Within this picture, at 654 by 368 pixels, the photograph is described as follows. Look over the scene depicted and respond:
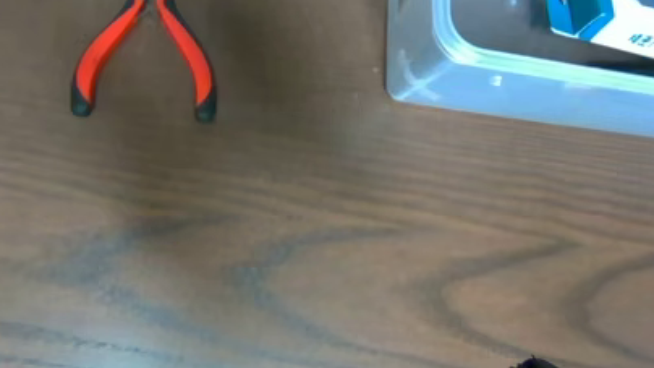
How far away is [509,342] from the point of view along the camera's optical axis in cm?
33.1

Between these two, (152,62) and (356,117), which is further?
(356,117)

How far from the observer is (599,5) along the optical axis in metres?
0.335

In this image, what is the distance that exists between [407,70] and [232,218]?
128 mm

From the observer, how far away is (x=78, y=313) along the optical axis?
10.53 inches

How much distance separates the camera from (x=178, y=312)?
282 millimetres

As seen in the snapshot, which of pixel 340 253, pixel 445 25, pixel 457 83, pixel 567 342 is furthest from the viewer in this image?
pixel 567 342

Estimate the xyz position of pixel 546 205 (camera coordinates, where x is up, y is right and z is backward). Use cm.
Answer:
(-1.4, 13.7, -35.3)

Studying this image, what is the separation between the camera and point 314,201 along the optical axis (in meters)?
0.313

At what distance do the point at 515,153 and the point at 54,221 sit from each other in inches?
11.15

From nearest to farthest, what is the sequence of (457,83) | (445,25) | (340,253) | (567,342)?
(445,25), (457,83), (340,253), (567,342)

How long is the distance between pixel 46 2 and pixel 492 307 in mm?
322

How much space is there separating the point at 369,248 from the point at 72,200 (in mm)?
173

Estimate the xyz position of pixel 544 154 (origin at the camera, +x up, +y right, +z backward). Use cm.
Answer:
(1.8, 13.8, -35.9)

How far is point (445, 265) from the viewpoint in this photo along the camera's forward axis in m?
0.328

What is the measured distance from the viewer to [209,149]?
30.2 centimetres

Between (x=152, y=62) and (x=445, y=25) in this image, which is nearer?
(x=445, y=25)

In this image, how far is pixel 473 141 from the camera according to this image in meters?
0.347

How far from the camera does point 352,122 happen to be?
0.328 m

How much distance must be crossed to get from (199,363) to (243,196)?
0.096m

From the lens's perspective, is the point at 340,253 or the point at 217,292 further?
the point at 340,253

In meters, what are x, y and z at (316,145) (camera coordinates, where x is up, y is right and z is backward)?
(0.023, -0.007, -0.319)

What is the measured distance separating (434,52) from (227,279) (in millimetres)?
160
